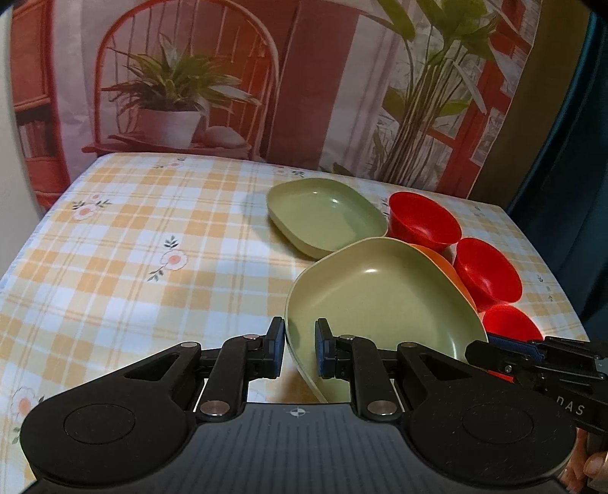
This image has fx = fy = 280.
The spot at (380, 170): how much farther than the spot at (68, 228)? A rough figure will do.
31 cm

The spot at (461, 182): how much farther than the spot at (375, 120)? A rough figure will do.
8 cm

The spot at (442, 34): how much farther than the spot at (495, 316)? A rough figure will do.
10 cm

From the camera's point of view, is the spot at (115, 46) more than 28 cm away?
yes

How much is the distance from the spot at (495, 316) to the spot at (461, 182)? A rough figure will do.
45 cm

